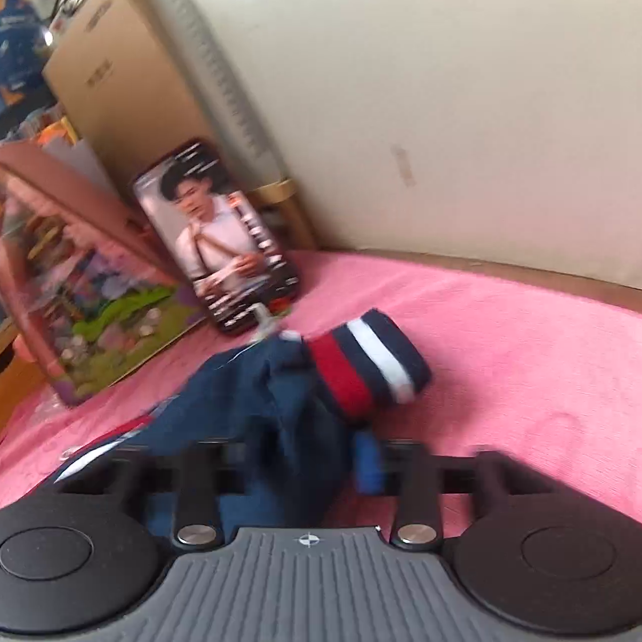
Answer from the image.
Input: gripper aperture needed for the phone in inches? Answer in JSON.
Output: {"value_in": 3}
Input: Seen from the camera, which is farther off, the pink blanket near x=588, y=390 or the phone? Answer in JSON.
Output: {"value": "phone"}
